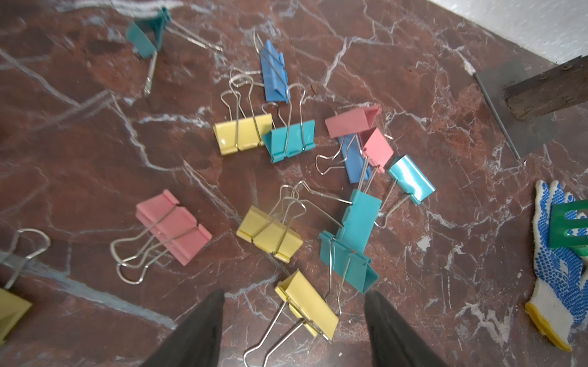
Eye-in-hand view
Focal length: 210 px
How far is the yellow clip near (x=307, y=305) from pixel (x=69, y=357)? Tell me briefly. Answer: The distance from the yellow clip near (x=307, y=305) to pixel (x=69, y=357) is 6.2 in.
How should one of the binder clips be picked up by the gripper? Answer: Grasp it firmly across its coloured body and avoid snagging the loose wire handles on neighbouring clips.
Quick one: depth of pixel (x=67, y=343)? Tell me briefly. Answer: Measured from the camera, pixel (x=67, y=343) is 5.4 in away.
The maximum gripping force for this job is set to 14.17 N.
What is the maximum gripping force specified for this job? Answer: The maximum gripping force is specified as 14.17 N.
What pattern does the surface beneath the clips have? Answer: Marble-like with pale veins
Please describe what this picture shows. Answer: Binder clips in yellow, pink, blue and teal are scattered on a dark reddish-brown marbled surface, with dark gripper fingers at the bottom edge and a blue, white and yellow fabric item at the right.
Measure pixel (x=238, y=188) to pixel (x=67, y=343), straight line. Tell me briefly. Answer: Measured in 3D, the distance from pixel (x=238, y=188) to pixel (x=67, y=343) is 5.6 in.
